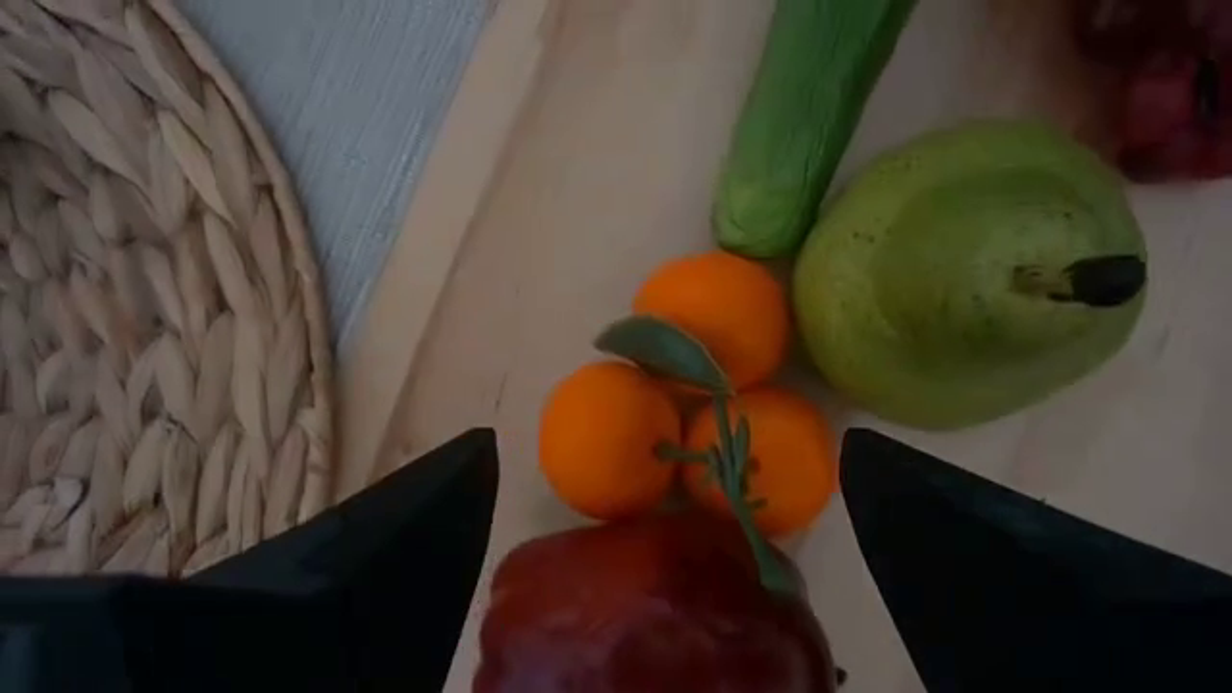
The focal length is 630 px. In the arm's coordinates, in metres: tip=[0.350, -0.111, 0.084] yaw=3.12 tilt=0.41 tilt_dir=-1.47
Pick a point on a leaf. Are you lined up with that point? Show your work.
Leaf: pixel (667, 351)
Spot straight below the gripper: (670, 435)
Gap right in the picture: about 0.000 m
Gap up in the picture: about 0.022 m
Picture right, in the arm's axes = (cos(yaw), sin(yaw)) = (cos(3.12), sin(3.12)) = (-1.000, 0.022)
Picture up, in the arm's axes = (-sin(yaw), cos(yaw)) = (-0.022, -1.000)
Move = gap right * picture right + gap up * picture up = 0.000 * (-1.000, 0.022) + 0.022 * (-0.022, -1.000) = (0.000, -0.022) m
Goal = tip + move = (0.350, -0.111) + (0.000, -0.022) = (0.350, -0.133) m
Distance to move = sqrt(0.000^2 + (-0.022)^2) = 0.022 m
Lined up (within 0.02 m)? 0.022 >= 0.02, so no
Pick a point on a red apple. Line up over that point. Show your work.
Red apple: pixel (653, 607)
Spot straight below the gripper: (670, 435)
Gap right in the picture: about -0.004 m
Gap up in the picture: about -0.037 m
Picture right, in the arm's axes = (cos(yaw), sin(yaw)) = (cos(3.12), sin(3.12)) = (-1.000, 0.022)
Picture up, in the arm's axes = (-sin(yaw), cos(yaw)) = (-0.022, -1.000)
Move = gap right * picture right + gap up * picture up = -0.004 * (-1.000, 0.022) + (-0.037) * (-0.022, -1.000) = (0.005, 0.037) m
Goal = tip + move = (0.350, -0.111) + (0.005, 0.037) = (0.355, -0.074) m
Distance to move = sqrt(0.005^2 + 0.037^2) = 0.037 m
Lined up before moving (within 0.02 m)? 0.037 >= 0.02, so no
